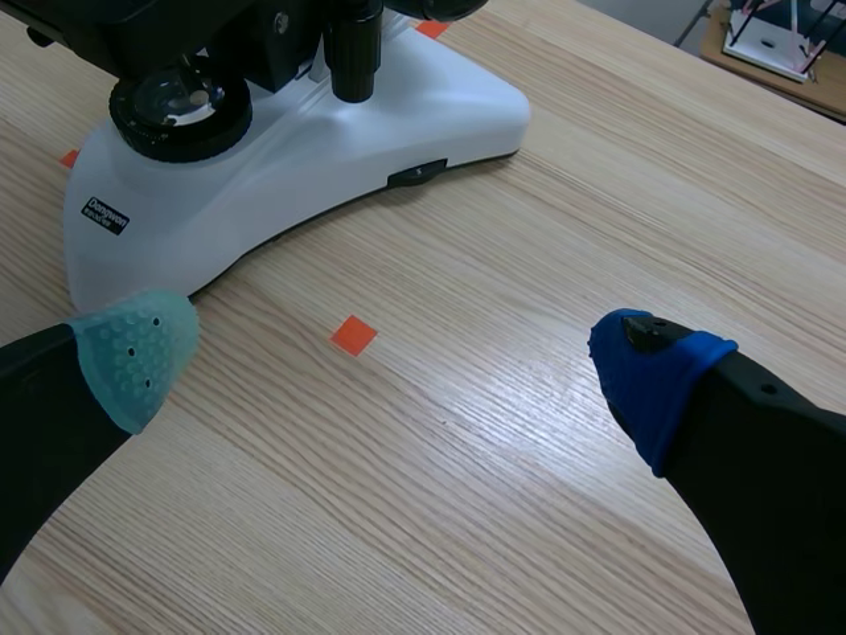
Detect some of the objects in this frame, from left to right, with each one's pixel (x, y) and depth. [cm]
- white microscope: [233, 126]; 24.3 cm
- orange square sticker: [354, 335]; 29.4 cm
- orange square sticker: [432, 29]; 42.1 cm

